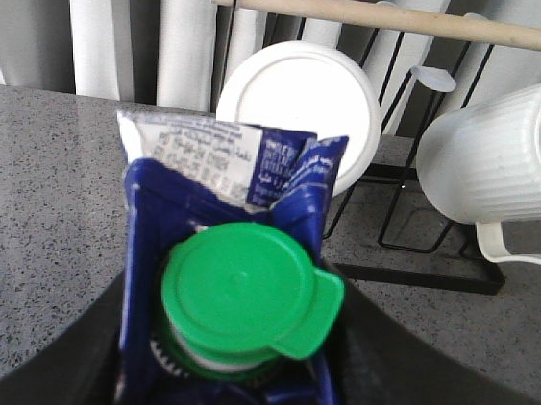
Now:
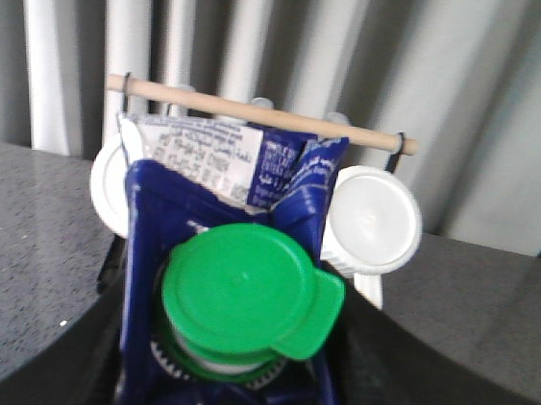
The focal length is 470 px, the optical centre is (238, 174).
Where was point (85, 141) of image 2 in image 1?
[139, 82]
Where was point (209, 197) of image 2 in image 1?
moved
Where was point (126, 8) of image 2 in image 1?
out of view
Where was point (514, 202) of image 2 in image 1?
out of view
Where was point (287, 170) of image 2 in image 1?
moved
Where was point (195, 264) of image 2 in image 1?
moved
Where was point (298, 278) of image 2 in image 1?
moved
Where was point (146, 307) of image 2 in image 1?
on the gripper
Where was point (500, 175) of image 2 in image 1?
out of view
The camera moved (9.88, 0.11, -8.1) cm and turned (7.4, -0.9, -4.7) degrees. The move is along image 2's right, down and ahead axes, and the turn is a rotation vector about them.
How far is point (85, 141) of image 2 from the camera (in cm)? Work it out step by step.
Same point in image 1: (139, 82)
Lens distortion: small
With the camera's turn undone = (139, 82) rotated by (-7.4, 0.9, 4.7) degrees = (154, 137)
Parallax in x = 154 − 85 = 69 px
Pixels from centre = 154 − 238 = -84 px
Depth = (focal length × move right − pixels from centre × move ahead) ÷ parallax = (470 × 9.88 − (-84) × (-8.1)) ÷ 69 = (4643.6 − 680.4) ÷ 69 = 3963.2 ÷ 69 = 57.4 cm
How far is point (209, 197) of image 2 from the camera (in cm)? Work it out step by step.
Same point in image 1: it moved, so can't triangulate
Estimated depth ≈ 9.6 cm
